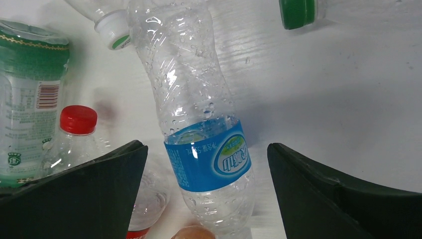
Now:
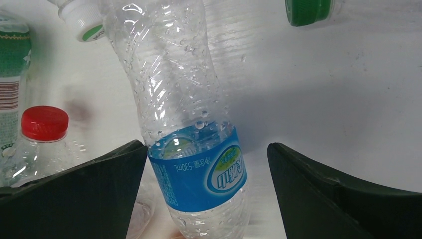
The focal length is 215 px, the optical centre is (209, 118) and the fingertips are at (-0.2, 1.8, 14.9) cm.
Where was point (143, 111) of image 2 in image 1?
[161, 104]
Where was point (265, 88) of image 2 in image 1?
[268, 87]
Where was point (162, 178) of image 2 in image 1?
[176, 162]
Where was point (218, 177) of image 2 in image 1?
[223, 161]
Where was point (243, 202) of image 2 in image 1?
[247, 186]
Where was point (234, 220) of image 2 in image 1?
[238, 201]
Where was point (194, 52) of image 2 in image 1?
[204, 56]
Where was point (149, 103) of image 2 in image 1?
[165, 98]
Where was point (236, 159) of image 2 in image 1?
[240, 146]
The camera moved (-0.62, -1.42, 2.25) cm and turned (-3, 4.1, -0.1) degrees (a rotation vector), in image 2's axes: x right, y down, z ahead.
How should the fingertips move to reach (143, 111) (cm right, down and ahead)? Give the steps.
Match in image 1: (161, 104)
Lens distortion: small
Without the rotation = (161, 104) rotated by (3, -4.1, 0.1) degrees = (144, 92)
Shift in y = 92 - 111 = -19 px
Pixels from centre = 92 - 118 = -26 px
Depth = (focal length * move down - pixels from centre * move ahead) / shift = (215 * (-1.42) - (-26) * 2.25) / (-19) = (-305.3 - (-58.5)) / (-19) = -246.8 / (-19) = 13.0 cm
Right of the camera = (x - centre x) * depth / focal length = (143 - 209) * 13.0 / 215 = -4.0 cm
Down from the camera = (y - centre y) * depth / focal length = (111 - 118) * 13.0 / 215 = -0.4 cm
Offset = (right, down, depth) - fingertips = (-4.0, -0.4, 13.0) - (-0.2, 1.8, 14.9) = (-3.8, -2.2, -1.9) cm
Between the fingers? no
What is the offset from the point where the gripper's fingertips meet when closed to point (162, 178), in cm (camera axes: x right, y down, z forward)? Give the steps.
Match in image 1: (176, 162)
Lens distortion: small
Without the rotation = (176, 162) rotated by (3, -4.1, 0.1) degrees = (160, 151)
Shift in y = 151 - 178 = -27 px
Pixels from centre = 151 - 118 = 33 px
Depth = (focal length * move down - pixels from centre * move ahead) / shift = (215 * (-1.42) - 33 * 2.25) / (-27) = (-305.3 - 74.25) / (-27) = -379.55 / (-27) = 14.1 cm
Right of the camera = (x - centre x) * depth / focal length = (162 - 209) * 14.1 / 215 = -3.1 cm
Down from the camera = (y - centre y) * depth / focal length = (178 - 118) * 14.1 / 215 = 3.9 cm
Offset = (right, down, depth) - fingertips = (-3.1, 3.9, 14.1) - (-0.2, 1.8, 14.9) = (-2.9, 2.1, -0.8) cm
Between the fingers? maybe
